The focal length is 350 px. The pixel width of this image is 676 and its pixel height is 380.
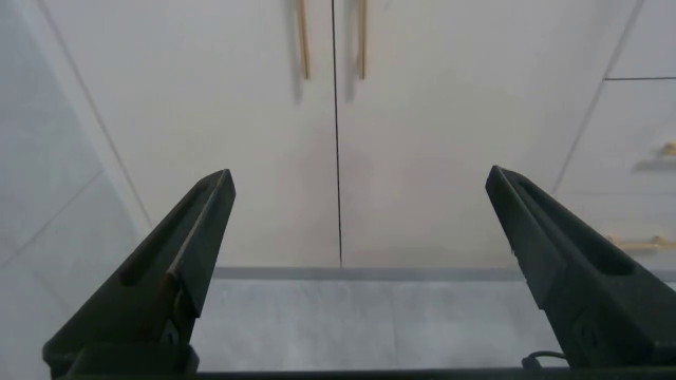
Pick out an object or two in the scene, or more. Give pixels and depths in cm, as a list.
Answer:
- floor [350,317]: 82.7 cm

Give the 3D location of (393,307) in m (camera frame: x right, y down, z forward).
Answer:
(0.138, 0.279, 0.845)

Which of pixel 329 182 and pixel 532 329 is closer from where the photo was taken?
pixel 329 182

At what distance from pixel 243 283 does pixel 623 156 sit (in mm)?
867

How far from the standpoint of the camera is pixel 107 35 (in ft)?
1.55

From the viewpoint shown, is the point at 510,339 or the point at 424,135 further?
the point at 510,339

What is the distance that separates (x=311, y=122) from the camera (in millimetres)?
564

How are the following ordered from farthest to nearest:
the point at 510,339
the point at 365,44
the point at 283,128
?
the point at 510,339 > the point at 283,128 > the point at 365,44

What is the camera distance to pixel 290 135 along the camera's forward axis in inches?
22.78

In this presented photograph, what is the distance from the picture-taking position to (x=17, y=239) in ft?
1.57

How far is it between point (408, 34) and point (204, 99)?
0.32m

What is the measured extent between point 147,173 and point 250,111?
247 mm

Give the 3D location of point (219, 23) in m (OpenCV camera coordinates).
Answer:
(-0.161, -0.233, 0.464)

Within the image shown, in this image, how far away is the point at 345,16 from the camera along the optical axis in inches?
18.04

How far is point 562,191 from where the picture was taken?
0.65 m

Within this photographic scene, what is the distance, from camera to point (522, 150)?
0.60 metres

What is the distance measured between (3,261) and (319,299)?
600mm

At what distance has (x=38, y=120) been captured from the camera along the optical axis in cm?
50.5
